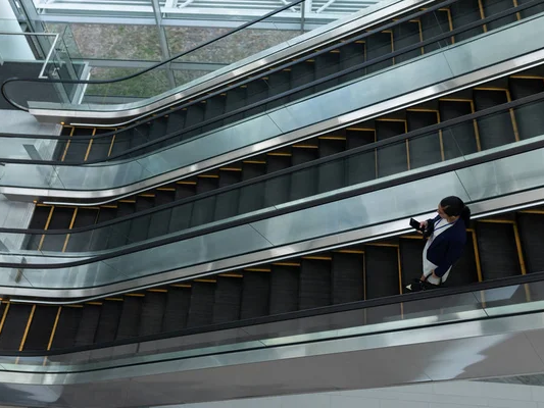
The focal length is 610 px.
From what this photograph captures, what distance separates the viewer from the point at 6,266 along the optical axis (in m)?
8.26

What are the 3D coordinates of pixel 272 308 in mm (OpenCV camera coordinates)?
(0, 1094, 6340)

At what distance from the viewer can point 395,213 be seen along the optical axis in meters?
5.59

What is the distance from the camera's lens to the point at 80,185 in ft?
30.8

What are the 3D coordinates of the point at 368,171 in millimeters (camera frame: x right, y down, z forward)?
(931, -309, 5833)

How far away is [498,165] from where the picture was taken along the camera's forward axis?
483 centimetres

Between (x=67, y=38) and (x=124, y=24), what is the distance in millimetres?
1628

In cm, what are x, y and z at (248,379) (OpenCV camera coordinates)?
(-25, 186, 641)

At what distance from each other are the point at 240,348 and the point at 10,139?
5.70 metres

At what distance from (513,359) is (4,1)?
1026 cm

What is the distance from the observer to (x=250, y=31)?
1032 centimetres

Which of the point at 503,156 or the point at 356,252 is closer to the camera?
the point at 503,156

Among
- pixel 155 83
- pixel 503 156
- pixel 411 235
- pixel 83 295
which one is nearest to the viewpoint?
pixel 503 156

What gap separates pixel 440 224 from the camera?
15.6ft

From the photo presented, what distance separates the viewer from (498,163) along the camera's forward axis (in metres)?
4.82

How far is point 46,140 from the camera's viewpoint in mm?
9573

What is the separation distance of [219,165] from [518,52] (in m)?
4.15

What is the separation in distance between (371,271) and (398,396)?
3.32 m

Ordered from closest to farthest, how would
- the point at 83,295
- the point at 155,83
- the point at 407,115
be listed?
1. the point at 407,115
2. the point at 83,295
3. the point at 155,83

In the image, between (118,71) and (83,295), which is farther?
(118,71)

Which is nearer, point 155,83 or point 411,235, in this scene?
point 411,235

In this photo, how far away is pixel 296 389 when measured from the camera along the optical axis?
6.50 metres

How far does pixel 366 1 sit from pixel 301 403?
24.1 feet
